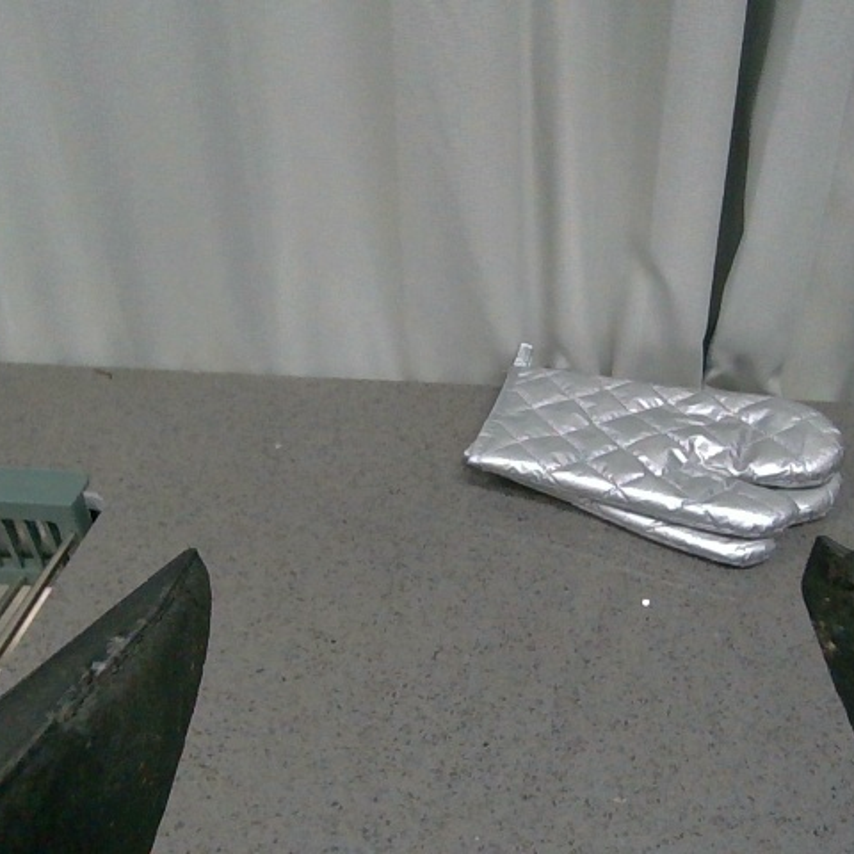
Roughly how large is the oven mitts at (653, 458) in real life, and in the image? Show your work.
True size ≈ 25.0 cm
Edge pixels: (487, 420), (833, 500)
Size in the image = √((833 - 487)² + (500 - 420)²) = 355 px
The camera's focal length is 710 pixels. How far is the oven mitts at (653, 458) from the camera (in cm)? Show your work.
Distance = focal length × true size / size in the image = 710 × 25.0 / 355 = 50.0 cm
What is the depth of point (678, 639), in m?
0.416
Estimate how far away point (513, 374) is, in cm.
58.8
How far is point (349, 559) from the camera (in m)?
0.463
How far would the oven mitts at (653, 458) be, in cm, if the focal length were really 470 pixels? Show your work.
Distance = focal length × true size / size in the image = 470 × 25.0 / 355 = 33.1 cm
